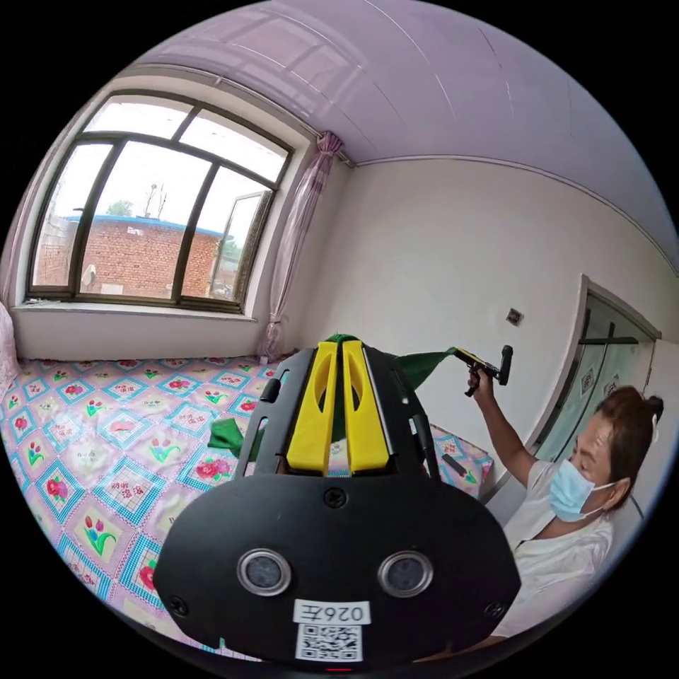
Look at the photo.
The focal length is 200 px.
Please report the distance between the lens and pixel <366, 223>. Roughly 1.75 m.
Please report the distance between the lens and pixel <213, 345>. Roughly 1.59 m.
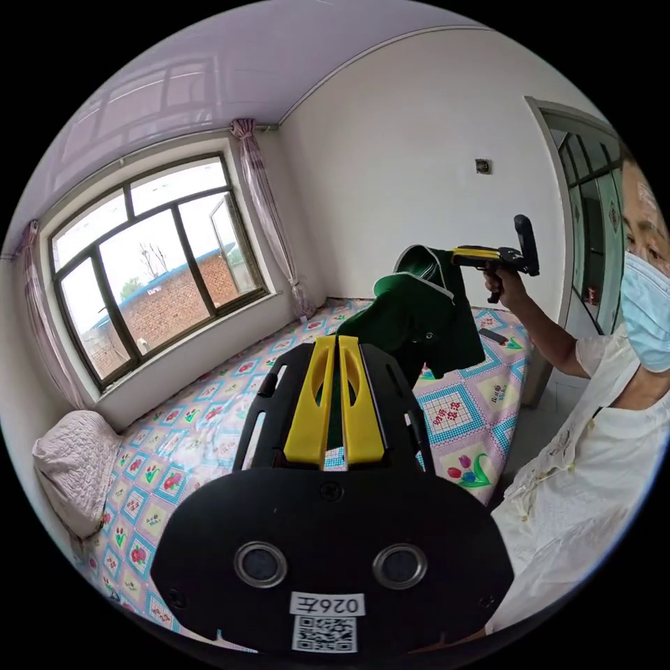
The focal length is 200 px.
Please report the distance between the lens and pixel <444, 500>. Roughly 0.04 m.
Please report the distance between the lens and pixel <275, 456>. Roughly 0.06 m.
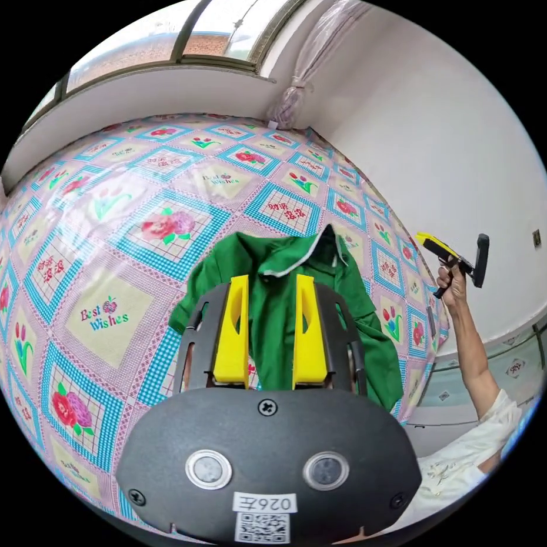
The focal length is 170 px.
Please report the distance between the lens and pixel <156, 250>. Roughly 0.38 m.
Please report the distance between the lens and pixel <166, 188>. Roughly 0.49 m.
